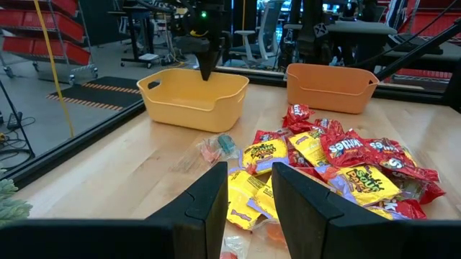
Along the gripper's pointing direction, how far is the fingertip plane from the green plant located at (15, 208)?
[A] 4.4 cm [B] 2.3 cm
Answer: A
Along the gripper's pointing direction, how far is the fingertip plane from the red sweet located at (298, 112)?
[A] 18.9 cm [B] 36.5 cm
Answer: B
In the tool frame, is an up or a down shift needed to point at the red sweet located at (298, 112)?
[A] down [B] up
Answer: A
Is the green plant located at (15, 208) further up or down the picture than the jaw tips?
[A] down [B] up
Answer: A
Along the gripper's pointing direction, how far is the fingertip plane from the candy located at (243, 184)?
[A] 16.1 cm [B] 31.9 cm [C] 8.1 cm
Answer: A
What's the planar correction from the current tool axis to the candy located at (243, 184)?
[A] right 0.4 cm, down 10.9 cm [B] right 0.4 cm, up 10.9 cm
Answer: A
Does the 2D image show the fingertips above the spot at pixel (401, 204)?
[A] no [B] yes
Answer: B
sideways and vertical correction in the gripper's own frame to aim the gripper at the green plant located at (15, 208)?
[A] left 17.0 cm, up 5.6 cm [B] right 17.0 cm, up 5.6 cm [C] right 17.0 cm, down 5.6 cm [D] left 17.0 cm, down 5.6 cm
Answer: D
